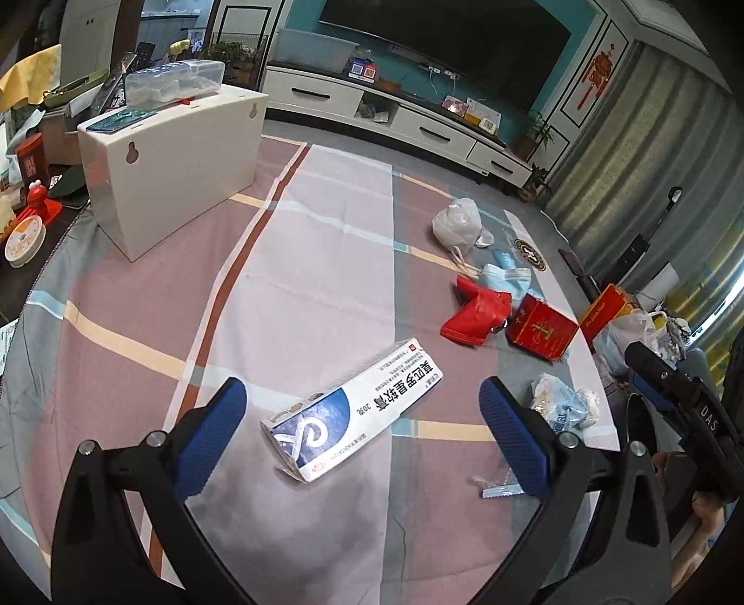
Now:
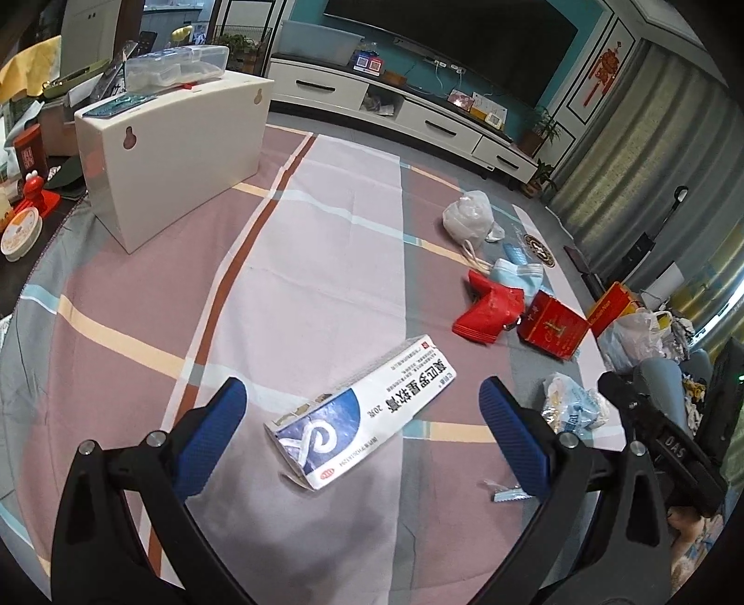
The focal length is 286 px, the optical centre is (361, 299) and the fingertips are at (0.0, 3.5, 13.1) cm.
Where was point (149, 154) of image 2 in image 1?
[151, 168]
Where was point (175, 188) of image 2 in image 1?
[175, 200]
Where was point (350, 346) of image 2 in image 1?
[341, 348]
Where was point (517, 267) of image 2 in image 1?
[505, 272]
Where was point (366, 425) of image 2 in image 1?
[355, 422]
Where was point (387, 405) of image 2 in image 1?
[375, 404]
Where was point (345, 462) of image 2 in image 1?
[336, 456]
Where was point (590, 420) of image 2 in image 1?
[579, 419]
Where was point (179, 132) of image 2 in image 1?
[179, 146]
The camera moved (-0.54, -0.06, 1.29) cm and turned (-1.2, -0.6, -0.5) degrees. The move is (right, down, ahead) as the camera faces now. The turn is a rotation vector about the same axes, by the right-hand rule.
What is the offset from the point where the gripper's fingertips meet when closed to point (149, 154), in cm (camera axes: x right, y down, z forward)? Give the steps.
In image 1: (151, 168)
Lens distortion: too large to triangulate
Estimated depth ≈ 14.5 cm
Right of the camera ≈ -15.4 cm
Down from the camera ≈ -10.5 cm
From the fingertips = (right, down, depth) − fingertips = (-15.4, -10.5, 14.5) − (0.0, 3.5, 13.1) = (-15.4, -14.0, 1.4) cm
If I closed now, would that point be between the fingertips? no
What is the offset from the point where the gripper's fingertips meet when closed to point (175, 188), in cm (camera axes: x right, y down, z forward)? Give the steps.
In image 1: (175, 200)
Lens distortion: too large to triangulate
Estimated depth ≈ 19.4 cm
Right of the camera ≈ -16.0 cm
Down from the camera ≈ -9.5 cm
From the fingertips = (right, down, depth) − fingertips = (-16.0, -9.5, 19.4) − (0.0, 3.5, 13.1) = (-16.0, -13.0, 6.3) cm
If I closed now, would that point be between the fingertips? no
